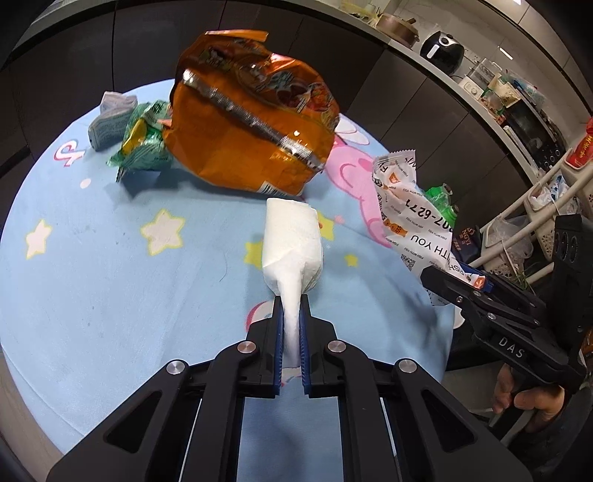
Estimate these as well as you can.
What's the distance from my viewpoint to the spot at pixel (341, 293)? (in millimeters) 182 millimeters
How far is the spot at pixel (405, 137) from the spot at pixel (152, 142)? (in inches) 55.4 inches
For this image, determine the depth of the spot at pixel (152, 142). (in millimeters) 135 millimeters
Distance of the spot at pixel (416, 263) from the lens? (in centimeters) 16.5 centimeters
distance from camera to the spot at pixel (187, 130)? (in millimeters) 143 millimeters
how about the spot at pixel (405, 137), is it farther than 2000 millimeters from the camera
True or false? false
